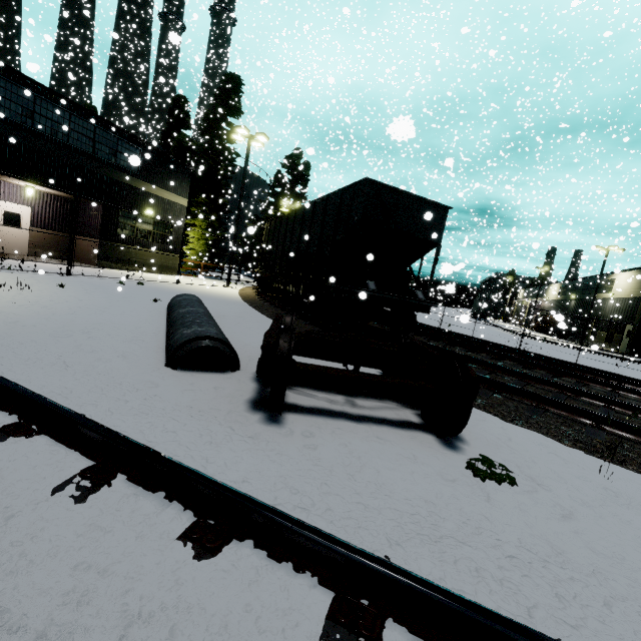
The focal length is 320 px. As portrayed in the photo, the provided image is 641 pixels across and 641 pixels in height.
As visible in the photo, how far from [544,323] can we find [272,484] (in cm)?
5343

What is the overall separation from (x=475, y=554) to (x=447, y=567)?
0.31m

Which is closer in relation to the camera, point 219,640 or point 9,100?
point 219,640

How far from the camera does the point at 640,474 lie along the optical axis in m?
3.92

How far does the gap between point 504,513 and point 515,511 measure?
0.43 feet

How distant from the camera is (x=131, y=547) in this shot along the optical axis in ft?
5.23

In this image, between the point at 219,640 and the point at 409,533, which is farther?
the point at 409,533

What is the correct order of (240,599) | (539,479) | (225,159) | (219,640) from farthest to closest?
1. (225,159)
2. (539,479)
3. (240,599)
4. (219,640)

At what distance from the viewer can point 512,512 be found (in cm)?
265

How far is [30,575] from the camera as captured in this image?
139 centimetres

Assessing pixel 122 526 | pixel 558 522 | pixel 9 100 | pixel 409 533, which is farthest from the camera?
pixel 9 100

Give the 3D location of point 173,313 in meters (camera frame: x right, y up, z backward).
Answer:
(-3.16, 0.14, -6.90)

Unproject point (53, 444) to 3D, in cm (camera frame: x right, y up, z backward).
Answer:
(-187, -87, -224)

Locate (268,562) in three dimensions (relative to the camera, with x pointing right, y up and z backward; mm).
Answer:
(-263, -1234, -1636)

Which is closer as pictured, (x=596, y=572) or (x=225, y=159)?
(x=596, y=572)

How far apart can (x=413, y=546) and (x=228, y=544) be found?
109 centimetres

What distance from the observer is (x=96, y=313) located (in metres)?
6.93

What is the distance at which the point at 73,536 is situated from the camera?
1.60 m

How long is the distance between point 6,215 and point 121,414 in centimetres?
1955

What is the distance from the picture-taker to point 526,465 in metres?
3.59

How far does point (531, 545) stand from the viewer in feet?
7.61

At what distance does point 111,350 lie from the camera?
481cm

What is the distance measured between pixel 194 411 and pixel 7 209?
19547 millimetres
